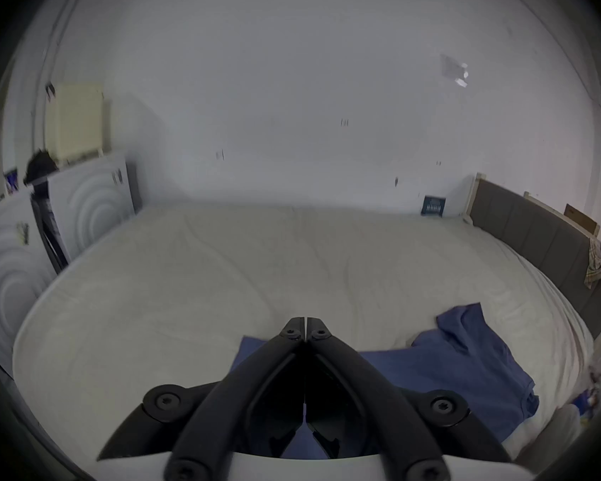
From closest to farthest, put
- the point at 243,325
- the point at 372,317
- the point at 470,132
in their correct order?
the point at 243,325 → the point at 372,317 → the point at 470,132

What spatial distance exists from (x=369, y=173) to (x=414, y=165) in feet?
0.915

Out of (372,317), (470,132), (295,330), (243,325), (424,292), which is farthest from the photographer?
(470,132)

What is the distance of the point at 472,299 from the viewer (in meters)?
0.442

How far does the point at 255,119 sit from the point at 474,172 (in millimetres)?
1398

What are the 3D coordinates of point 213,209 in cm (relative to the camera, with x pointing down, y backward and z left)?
(-14.6, -90.3, 41.9)

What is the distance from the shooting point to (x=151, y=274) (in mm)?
466

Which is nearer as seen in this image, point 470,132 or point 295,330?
point 295,330

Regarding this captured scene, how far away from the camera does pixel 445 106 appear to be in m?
0.780

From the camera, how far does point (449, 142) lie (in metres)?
0.884

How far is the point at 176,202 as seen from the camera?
979 mm

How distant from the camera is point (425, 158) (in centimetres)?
94.4

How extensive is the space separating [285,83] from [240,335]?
1.040m

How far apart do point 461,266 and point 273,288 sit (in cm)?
66.3

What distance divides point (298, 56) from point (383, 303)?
1102mm

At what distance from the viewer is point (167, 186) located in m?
1.029

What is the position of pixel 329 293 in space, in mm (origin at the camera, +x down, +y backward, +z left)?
(130, -481, -70)

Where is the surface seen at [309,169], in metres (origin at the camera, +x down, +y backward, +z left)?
(-0.368, -0.994, -0.042)

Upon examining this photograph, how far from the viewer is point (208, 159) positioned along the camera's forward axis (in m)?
0.963

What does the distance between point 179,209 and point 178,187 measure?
0.263 m

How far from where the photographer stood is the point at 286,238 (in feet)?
2.300

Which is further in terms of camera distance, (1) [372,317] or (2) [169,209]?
(2) [169,209]
